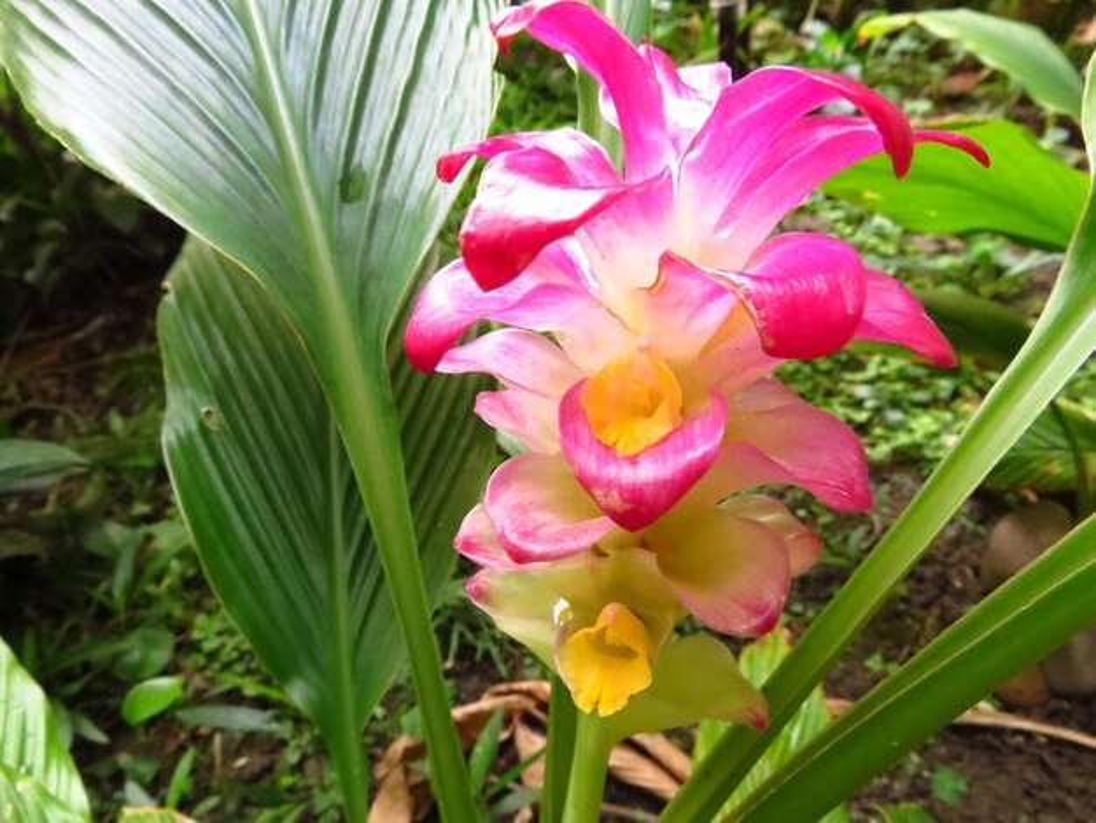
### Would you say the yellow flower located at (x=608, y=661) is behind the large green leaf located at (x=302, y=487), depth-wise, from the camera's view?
No.

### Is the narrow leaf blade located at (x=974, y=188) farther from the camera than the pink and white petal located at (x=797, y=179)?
Yes.

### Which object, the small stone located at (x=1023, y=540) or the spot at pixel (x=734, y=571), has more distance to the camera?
The small stone located at (x=1023, y=540), I'd say.

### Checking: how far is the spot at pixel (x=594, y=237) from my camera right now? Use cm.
Approximately 33.1 cm.

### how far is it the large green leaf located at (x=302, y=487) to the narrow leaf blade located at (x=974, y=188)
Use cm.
Roughly 28.7 cm.

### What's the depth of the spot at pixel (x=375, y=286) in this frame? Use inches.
Maybe 16.6 in.

